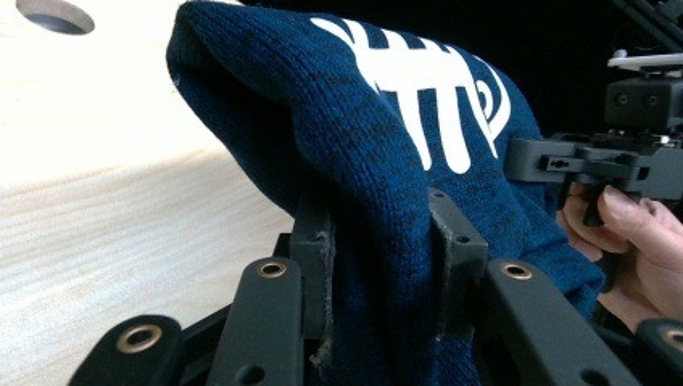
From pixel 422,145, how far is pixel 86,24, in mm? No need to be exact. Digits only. 332
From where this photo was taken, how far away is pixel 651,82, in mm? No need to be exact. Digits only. 232
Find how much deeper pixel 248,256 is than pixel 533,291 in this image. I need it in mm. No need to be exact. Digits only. 182
